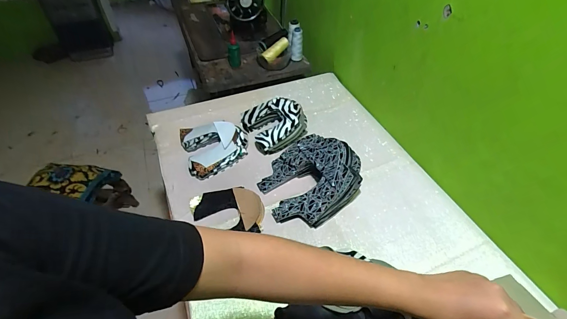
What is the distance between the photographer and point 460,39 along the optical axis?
22.00 inches

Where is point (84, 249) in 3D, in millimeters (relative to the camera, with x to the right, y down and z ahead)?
(-130, 59, 196)

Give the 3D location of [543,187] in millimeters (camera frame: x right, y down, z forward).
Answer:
(434, 46, 507)

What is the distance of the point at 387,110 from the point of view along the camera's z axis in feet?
2.80

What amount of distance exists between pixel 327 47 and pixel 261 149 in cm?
47.3

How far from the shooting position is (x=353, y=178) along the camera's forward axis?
62.9 cm

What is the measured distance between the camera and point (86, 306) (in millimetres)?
188

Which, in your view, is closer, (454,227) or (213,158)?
(454,227)

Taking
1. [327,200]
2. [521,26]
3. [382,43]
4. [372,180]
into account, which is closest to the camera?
[521,26]

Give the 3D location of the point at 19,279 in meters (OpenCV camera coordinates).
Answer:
(-0.135, 0.061, 0.153)

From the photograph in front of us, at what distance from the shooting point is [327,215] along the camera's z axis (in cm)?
64.0

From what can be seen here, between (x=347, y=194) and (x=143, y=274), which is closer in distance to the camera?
(x=143, y=274)

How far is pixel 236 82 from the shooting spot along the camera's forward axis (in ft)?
3.34

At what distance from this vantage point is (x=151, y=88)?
2269mm

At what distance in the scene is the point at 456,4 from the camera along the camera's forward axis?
54.6 cm

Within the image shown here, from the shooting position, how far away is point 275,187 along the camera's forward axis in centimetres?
70.2

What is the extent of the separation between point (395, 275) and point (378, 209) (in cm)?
34.3

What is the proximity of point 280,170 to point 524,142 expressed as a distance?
0.47 meters

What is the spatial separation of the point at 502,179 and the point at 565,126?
154 millimetres

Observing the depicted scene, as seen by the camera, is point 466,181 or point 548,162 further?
point 466,181

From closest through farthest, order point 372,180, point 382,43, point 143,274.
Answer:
point 143,274
point 372,180
point 382,43

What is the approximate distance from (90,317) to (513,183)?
2.163 feet

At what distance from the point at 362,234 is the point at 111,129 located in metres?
1.78
